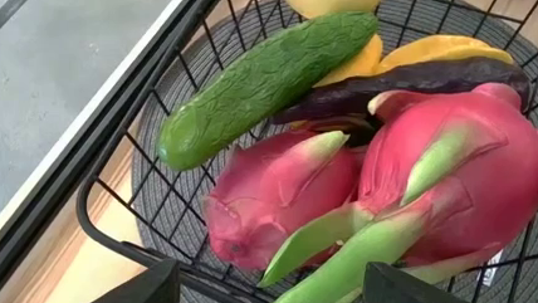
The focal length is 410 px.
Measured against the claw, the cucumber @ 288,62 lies right.
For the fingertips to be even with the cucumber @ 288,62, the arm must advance 6.1 in.
